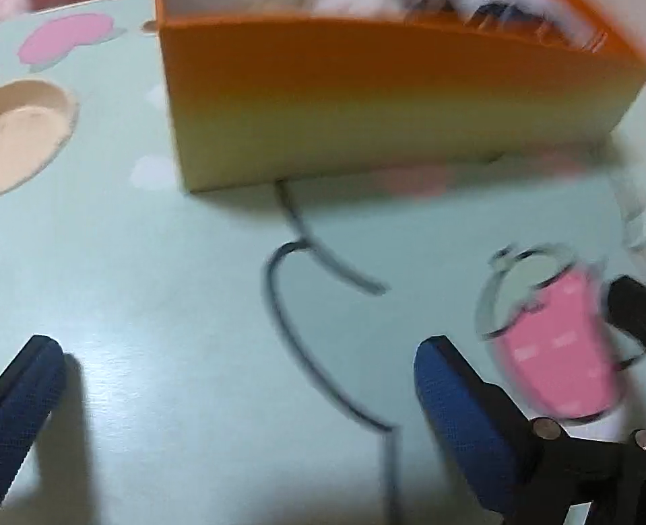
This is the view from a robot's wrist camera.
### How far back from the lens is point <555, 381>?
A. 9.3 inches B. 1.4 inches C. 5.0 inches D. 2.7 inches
C

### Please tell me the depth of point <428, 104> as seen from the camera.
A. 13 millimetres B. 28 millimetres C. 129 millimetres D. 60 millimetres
C

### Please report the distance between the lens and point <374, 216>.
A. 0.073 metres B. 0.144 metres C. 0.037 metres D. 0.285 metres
B

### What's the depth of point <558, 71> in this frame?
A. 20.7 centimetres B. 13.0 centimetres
B

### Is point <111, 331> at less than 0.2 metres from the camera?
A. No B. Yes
B

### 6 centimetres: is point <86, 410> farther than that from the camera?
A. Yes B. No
A

